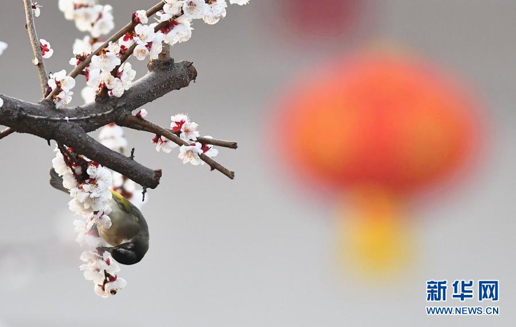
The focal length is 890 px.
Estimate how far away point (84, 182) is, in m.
1.074
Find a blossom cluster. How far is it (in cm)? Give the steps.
Position in the image: (93, 215)
Opposite edges: (70, 148), (108, 295)
Size in the image = √((108 - 70)² + (295 - 148)²) = 152 px
Real size ≈ 18.5 cm
Distance from the camera = focal length · real size / size in the image = 890 · 18.5 / 152 = 108.3 cm
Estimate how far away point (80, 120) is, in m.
1.062
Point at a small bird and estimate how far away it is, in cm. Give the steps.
Position in the image: (121, 227)
Opposite edges: (51, 168), (146, 252)
Size in the image = √((146 - 51)² + (252 - 168)²) = 127 px
Real size ≈ 16.2 cm
Distance from the camera = focal length · real size / size in the image = 890 · 16.2 / 127 = 113.5 cm
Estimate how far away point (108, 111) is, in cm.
108.1
